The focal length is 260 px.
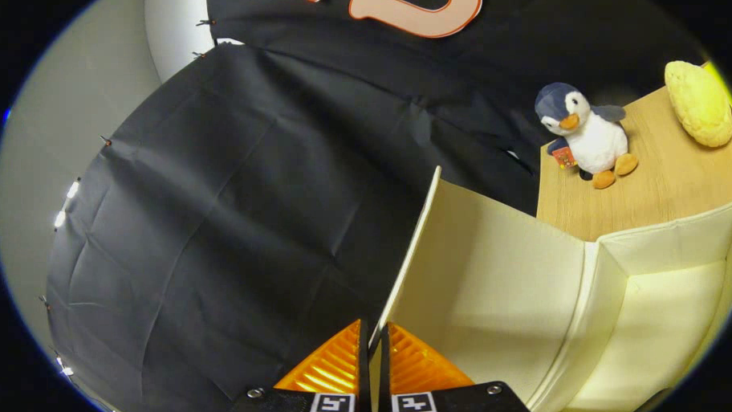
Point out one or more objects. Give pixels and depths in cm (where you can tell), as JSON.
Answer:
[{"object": "wooden table", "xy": [664, 188]}, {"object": "open storage box", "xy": [664, 252]}, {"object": "penguin plush toy", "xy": [588, 136], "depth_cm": 30.0}]

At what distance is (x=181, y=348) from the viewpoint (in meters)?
0.463

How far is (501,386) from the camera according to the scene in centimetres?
5.9

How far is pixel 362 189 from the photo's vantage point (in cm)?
74.1

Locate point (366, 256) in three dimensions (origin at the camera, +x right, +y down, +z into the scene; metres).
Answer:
(0.001, 0.152, 0.680)

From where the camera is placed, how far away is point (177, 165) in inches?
24.94

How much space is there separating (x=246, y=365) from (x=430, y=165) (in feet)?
2.775

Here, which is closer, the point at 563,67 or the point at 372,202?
the point at 563,67

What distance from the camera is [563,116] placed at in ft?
0.988

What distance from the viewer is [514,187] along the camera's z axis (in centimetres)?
79.3

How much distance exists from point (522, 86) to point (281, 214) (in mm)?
761

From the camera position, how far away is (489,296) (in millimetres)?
169

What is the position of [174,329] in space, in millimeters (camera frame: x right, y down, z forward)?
(-509, 364, 478)

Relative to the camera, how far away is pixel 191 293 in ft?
1.738

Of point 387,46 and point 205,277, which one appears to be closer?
point 205,277

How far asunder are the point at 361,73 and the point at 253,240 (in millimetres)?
695

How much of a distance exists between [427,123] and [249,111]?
0.580 metres

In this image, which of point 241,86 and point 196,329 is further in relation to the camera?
point 241,86
